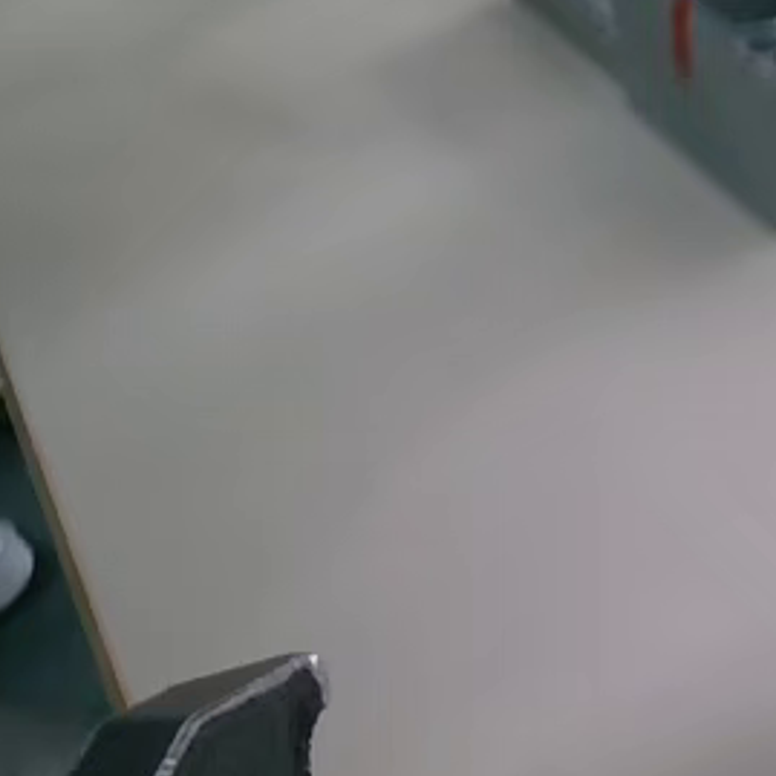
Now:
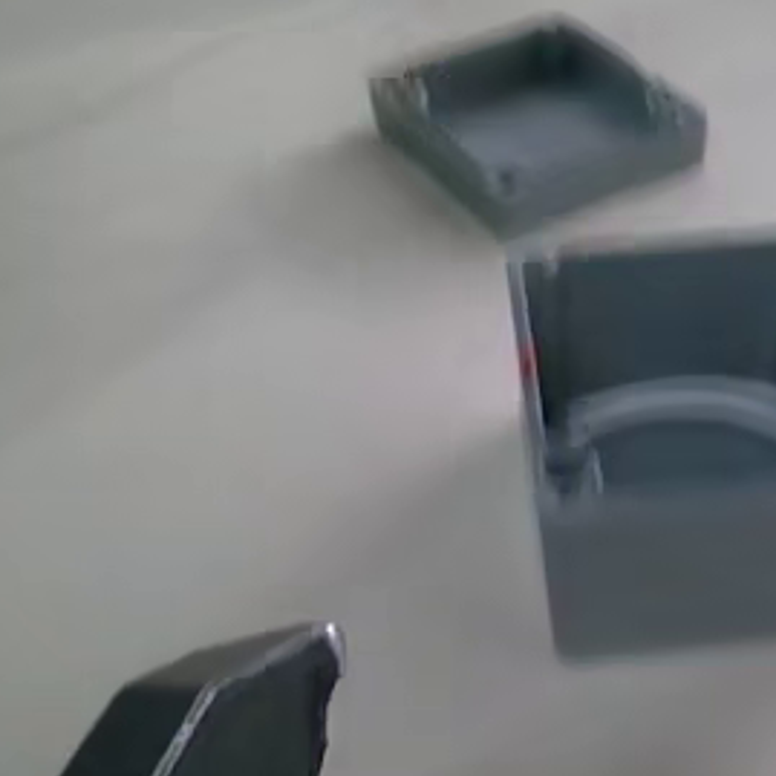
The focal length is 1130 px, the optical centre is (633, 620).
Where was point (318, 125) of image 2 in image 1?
out of view
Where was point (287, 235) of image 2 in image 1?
[425, 104]
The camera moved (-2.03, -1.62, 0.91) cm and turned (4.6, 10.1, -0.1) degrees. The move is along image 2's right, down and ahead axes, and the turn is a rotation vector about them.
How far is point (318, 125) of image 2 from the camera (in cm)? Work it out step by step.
Match in image 1: out of view, so can't triangulate
Estimated depth ≈ 33.3 cm
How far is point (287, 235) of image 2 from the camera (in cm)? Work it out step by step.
Match in image 1: (425, 104)
Lens distortion: small
Without the rotation = (425, 104) rotated by (-4.6, -10.1, 0.1) degrees = (222, 188)
Disparity in x = 222 - 287 = -65 px
Pixels from centre = 222 - 633 = -411 px
Depth = (focal length · move right - pixels from centre · move ahead) / disparity = (1130 · (-2.03) - (-411) · 0.91) / (-65) = (-2293.9 - (-374.01)) / (-65) = -1919.89 / (-65) = 29.5 cm
